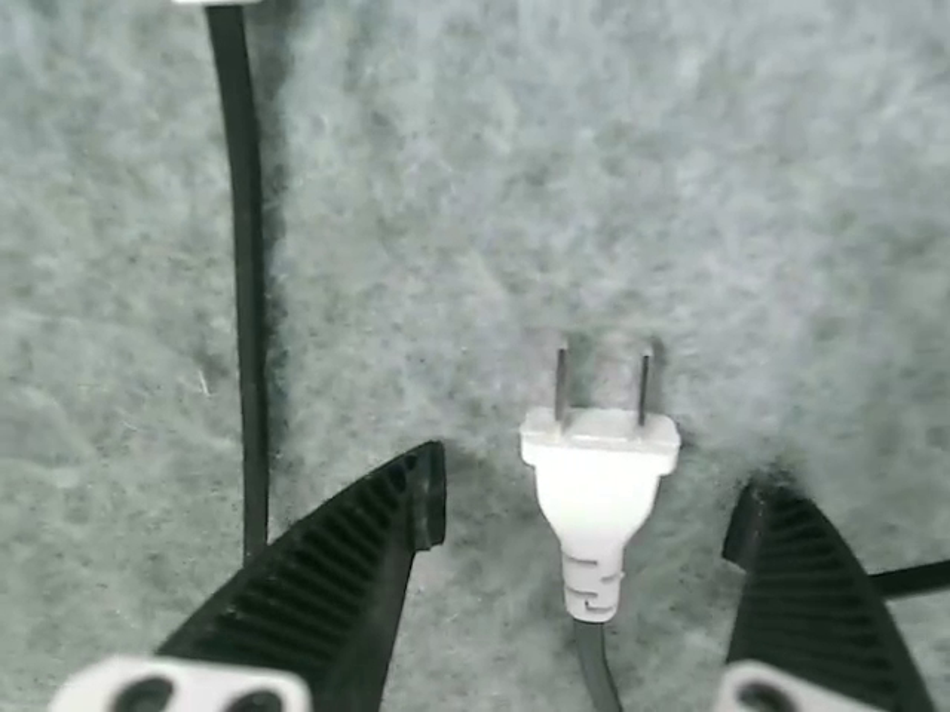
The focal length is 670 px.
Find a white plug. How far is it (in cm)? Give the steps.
Pixel: (598, 460)
Opposite edges: (521, 450), (653, 504)
Size in pixels = √((653 − 521)² + (504 − 450)²) = 143 px
Real size ≈ 2.3 cm
Distance = focal length × real size ÷ size in pixels = 670 × 2.3 ÷ 143 = 10.8 cm
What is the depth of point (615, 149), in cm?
9.1
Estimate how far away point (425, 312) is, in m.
0.106
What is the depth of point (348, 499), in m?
0.104
